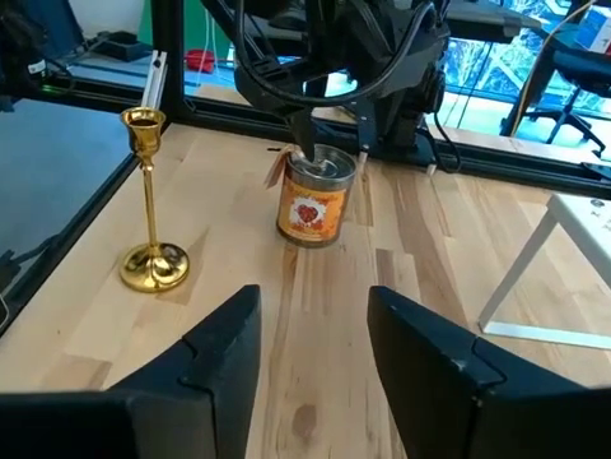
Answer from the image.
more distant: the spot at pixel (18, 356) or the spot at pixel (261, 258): the spot at pixel (261, 258)
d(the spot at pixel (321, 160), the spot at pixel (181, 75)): 0.304 meters
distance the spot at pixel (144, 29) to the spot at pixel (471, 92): 2.611 meters
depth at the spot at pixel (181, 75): 0.607 meters
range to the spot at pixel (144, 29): 3.096 meters
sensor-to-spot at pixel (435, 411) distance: 0.072 meters
